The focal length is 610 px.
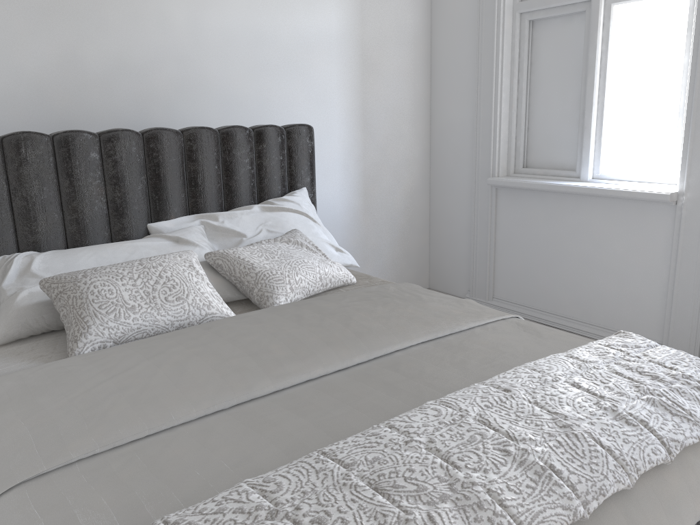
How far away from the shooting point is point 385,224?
397 centimetres

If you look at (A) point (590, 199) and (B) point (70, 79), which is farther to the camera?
(A) point (590, 199)

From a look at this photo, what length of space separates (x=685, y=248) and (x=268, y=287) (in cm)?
199

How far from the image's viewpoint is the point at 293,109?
3407mm

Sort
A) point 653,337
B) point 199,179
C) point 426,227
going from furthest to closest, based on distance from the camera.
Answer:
point 426,227, point 653,337, point 199,179

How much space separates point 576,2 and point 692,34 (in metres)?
0.64

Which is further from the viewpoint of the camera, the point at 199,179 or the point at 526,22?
the point at 526,22

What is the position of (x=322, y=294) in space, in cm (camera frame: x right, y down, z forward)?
(-10, 13, 234)

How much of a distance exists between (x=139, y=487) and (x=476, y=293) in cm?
307

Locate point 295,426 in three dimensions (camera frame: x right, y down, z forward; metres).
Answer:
(-0.11, 0.35, 1.28)

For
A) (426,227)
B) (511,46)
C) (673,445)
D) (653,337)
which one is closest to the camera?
(673,445)

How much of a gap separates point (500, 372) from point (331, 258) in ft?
4.22

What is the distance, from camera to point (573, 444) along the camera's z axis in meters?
1.11

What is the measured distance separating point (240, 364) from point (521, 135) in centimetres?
266

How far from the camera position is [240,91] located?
10.5 ft

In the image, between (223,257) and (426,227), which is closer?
(223,257)

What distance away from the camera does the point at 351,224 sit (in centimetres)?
379

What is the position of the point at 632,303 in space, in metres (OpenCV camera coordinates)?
(1.45, 0.22, 3.10)

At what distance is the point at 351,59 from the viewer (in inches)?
141

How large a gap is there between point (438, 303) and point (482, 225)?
1.90 meters

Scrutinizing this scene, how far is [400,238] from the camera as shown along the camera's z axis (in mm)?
4065

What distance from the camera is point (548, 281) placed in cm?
349

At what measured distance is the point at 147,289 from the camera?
1901 mm
